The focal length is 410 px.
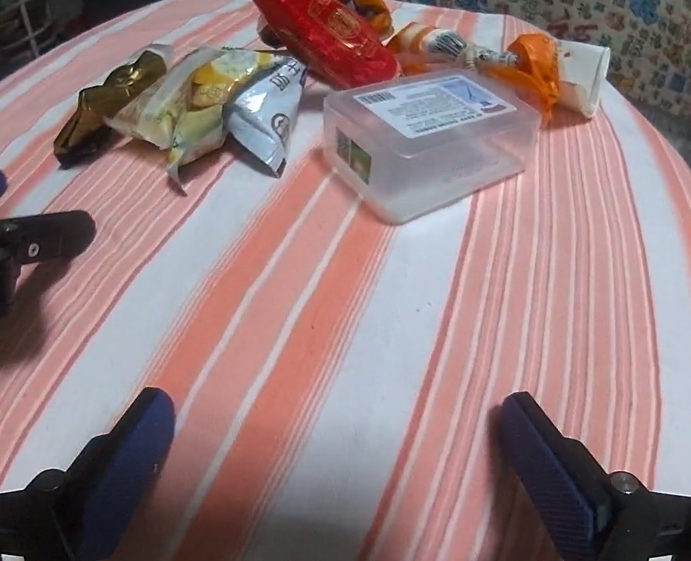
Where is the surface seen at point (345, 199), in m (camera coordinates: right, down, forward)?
(0.000, -0.035, 0.175)

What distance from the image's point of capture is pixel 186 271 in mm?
151

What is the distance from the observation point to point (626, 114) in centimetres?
23.5

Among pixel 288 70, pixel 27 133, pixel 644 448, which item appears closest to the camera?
pixel 644 448

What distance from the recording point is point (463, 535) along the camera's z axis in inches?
3.67

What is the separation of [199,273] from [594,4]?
917mm

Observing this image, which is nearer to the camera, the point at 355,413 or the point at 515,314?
the point at 355,413

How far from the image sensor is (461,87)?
173mm

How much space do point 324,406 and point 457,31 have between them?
347 mm

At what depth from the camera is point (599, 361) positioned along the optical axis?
12.3 centimetres

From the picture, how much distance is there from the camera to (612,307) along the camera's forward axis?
136 mm

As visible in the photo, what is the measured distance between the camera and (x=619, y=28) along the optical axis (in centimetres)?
59.8

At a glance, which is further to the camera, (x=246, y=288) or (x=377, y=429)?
(x=246, y=288)

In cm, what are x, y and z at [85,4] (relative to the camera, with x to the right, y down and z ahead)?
(-89.8, -96.5, 97.2)

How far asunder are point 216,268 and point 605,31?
927 mm

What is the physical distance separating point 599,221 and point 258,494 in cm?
18.0

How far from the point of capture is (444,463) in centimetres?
10.6

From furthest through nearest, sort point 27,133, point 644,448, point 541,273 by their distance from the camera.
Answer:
point 27,133 > point 541,273 > point 644,448

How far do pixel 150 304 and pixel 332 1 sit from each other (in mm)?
163

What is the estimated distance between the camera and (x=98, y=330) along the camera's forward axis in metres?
0.132

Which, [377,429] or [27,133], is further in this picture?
[27,133]

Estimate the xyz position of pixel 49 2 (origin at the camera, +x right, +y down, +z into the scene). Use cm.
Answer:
(-135.1, -128.7, 118.2)

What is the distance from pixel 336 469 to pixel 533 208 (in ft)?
0.453
